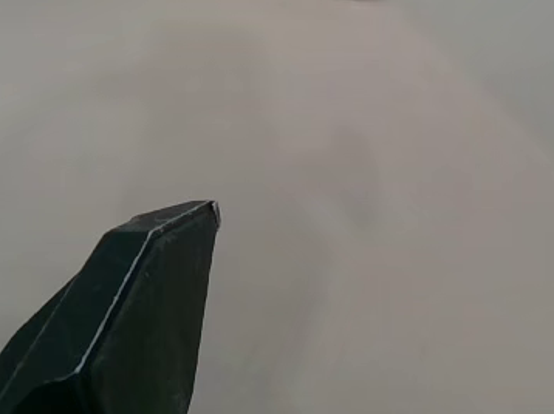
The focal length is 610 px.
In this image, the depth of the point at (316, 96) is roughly 32 centimeters.
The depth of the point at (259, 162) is 28 centimeters.
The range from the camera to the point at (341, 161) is 29 centimeters.
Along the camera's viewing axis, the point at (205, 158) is 28 centimeters out.
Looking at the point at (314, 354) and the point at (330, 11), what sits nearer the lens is the point at (314, 354).
